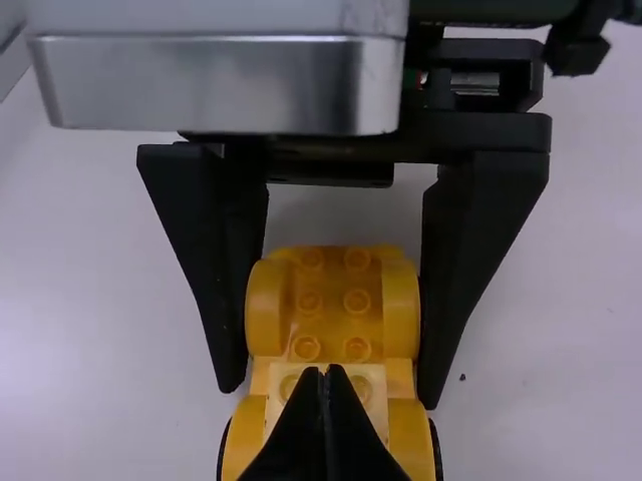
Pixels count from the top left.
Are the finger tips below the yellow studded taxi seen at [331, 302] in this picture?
yes
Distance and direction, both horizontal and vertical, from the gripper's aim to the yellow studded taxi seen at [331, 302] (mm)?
2 right; 3 up
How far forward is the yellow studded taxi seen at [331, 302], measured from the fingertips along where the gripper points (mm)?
33
